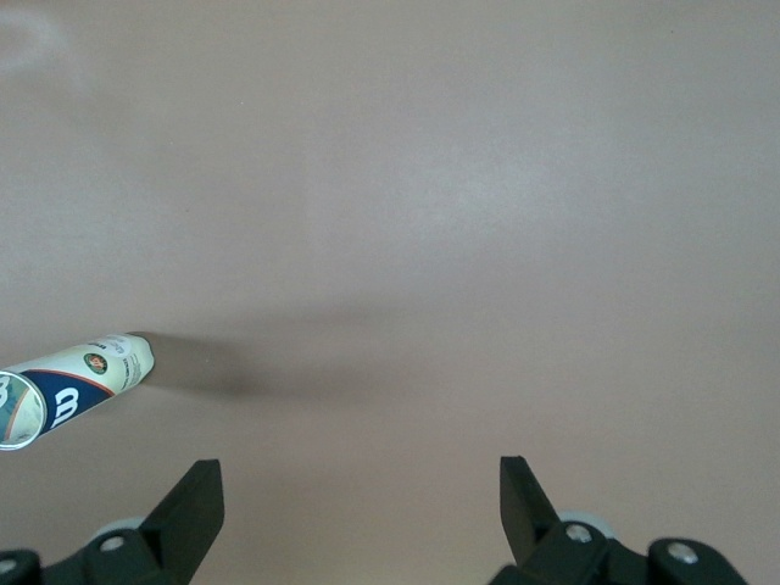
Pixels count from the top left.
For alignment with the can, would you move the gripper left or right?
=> Left
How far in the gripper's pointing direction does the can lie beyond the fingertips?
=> 279 mm
